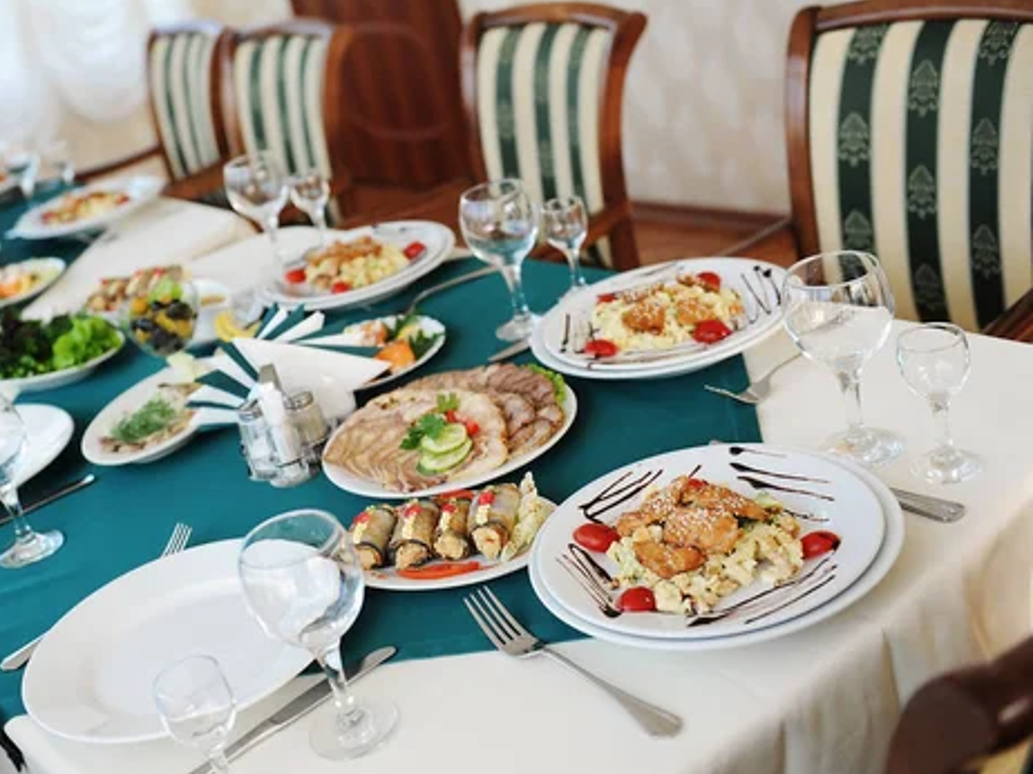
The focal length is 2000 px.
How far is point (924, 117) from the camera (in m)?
2.08
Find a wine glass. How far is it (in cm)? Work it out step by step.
Pixel: (316, 616)
Endpoints: (280, 515), (363, 754)
Span in the image = sqrt((363 - 280)^2 + (754 - 515)^2) = 253 px
True span ≈ 17.6 cm
Distance from the camera = focal length * true span / span in the image = 2000 * 17.6 / 253 = 139.1 cm
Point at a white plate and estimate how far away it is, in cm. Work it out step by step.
Pixel: (716, 466)
Endpoints: (537, 569), (877, 506)
Span in the image = sqrt((877 - 537)^2 + (569 - 506)^2) = 346 px
True span ≈ 25.2 cm
Distance from the camera = focal length * true span / span in the image = 2000 * 25.2 / 346 = 145.7 cm
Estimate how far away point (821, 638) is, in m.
1.39
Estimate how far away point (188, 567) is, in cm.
168.5
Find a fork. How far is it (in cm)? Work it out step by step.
Pixel: (533, 645)
Endpoints: (466, 602), (678, 732)
Span in the image = sqrt((678 - 466)^2 + (732 - 602)^2) = 249 px
True span ≈ 18.4 cm
Distance from the camera = focal length * true span / span in the image = 2000 * 18.4 / 249 = 147.8 cm
